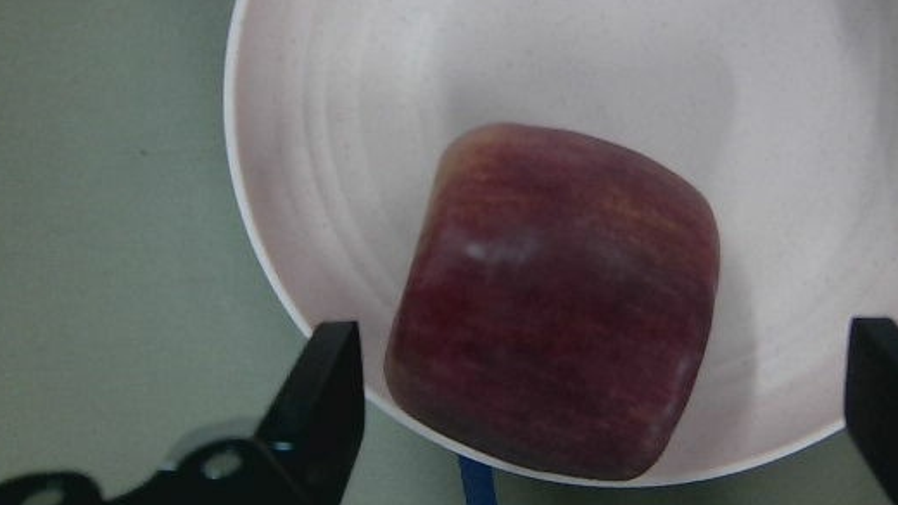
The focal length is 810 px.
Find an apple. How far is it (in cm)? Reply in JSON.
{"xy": [551, 329], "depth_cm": 14.9}
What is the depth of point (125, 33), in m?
0.213
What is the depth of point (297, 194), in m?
0.209
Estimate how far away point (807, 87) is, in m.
0.214
